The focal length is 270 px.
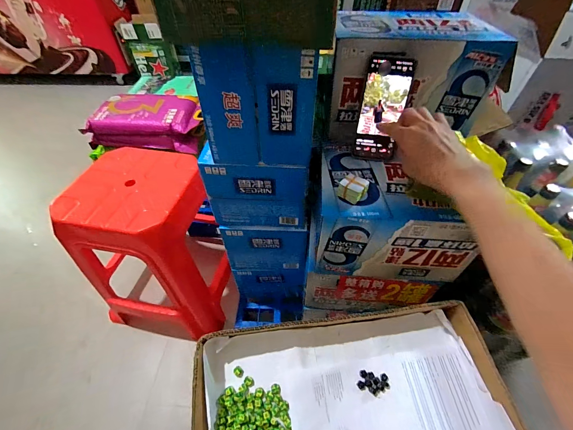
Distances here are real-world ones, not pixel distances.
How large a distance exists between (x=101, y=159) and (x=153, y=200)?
0.797 ft

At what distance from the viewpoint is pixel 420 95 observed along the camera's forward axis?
469 millimetres

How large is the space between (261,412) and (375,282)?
30.7cm

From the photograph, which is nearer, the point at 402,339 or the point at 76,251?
the point at 402,339

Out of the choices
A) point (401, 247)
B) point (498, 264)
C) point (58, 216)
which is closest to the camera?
point (498, 264)

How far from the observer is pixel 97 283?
2.469 ft

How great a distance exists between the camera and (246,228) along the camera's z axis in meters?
0.612

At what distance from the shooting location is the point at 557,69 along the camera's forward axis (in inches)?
24.56

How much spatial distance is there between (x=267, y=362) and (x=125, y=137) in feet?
3.246

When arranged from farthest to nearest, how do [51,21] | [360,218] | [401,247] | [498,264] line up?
[51,21]
[401,247]
[360,218]
[498,264]

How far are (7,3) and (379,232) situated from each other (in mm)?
2532

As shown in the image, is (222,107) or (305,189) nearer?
(222,107)

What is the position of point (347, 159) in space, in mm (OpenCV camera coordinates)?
(112, -102, 495)

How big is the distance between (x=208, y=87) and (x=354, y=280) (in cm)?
43.3

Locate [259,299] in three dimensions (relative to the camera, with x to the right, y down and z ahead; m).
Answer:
(-0.086, 0.267, 0.845)

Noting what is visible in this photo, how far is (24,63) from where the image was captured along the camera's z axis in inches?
72.79

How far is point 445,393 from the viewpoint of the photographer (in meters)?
0.413

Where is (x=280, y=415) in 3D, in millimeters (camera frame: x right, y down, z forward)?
(-9, 292, 386)

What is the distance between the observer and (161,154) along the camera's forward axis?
2.411 ft

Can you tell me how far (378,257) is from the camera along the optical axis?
0.469m

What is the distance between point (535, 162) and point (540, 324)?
48.7cm

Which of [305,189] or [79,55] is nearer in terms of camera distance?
[305,189]

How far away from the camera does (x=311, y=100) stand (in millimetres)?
396
